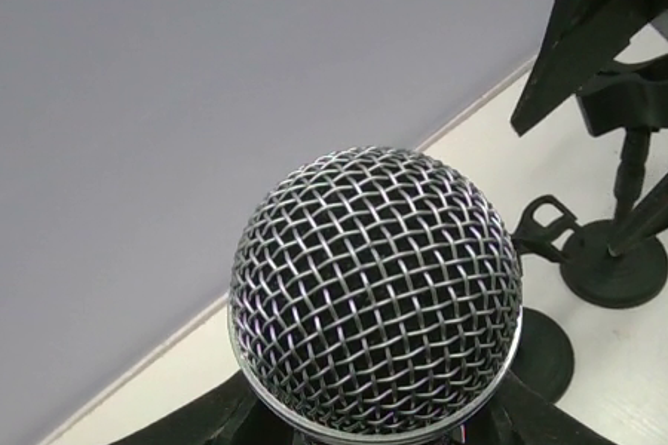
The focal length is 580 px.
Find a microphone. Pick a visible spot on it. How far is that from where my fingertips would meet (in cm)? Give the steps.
Where the fingertips would meet: at (382, 354), depth: about 14.9 cm
Microphone: at (376, 292), depth: about 8.6 cm
Ahead = object depth - fingertip depth = 8.6 - 14.9 = -6.3 cm
Right of the fingertips: about 0.2 cm
Down from the fingertips: about -1.7 cm
Distance = sqrt(ahead^2 + right^2 + down^2) = sqrt((-6.3)^2 + 0.2^2 + (-1.7)^2) = 6.5 cm
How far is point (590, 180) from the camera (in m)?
0.696
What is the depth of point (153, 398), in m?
0.611
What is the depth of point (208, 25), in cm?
50.5
